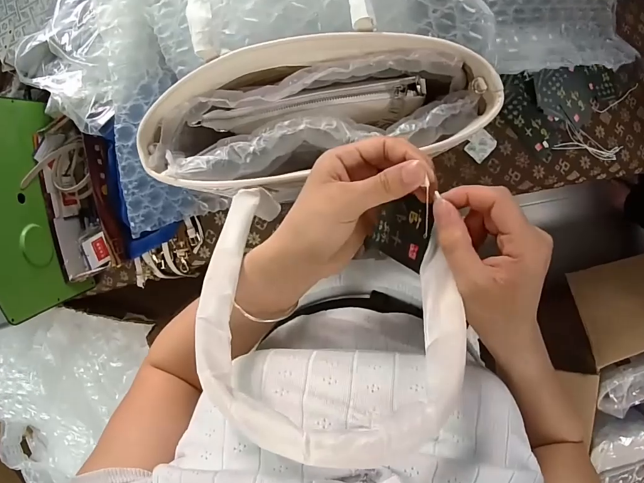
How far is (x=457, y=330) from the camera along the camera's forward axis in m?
0.203

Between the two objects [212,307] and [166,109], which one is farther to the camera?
[166,109]

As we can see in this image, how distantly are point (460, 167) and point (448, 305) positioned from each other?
1.282 ft

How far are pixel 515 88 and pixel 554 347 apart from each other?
2.134 ft

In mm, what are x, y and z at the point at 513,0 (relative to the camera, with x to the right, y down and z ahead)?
(262, -346, 418)

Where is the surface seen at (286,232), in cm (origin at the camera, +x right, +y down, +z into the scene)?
(-2.3, -0.6, 25.7)

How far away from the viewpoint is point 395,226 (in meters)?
0.312

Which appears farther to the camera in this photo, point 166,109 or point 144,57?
point 144,57

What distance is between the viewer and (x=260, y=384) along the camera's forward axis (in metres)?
0.236

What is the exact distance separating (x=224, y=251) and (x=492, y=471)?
0.766 feet

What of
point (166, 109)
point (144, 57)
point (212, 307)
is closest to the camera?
point (212, 307)

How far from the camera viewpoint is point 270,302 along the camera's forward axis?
293 millimetres

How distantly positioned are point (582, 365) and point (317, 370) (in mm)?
846

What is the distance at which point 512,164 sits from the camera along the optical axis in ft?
1.793

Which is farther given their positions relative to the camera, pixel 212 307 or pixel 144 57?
pixel 144 57

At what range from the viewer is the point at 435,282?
24.1cm

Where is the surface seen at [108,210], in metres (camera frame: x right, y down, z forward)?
(-0.364, -0.058, 0.588)

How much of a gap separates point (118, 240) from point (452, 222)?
0.570 m

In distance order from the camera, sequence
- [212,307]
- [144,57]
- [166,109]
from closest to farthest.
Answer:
[212,307], [166,109], [144,57]

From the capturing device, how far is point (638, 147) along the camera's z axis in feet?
1.651

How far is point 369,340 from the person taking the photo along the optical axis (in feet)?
1.067

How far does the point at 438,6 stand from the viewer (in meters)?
0.371

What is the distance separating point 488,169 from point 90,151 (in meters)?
0.653
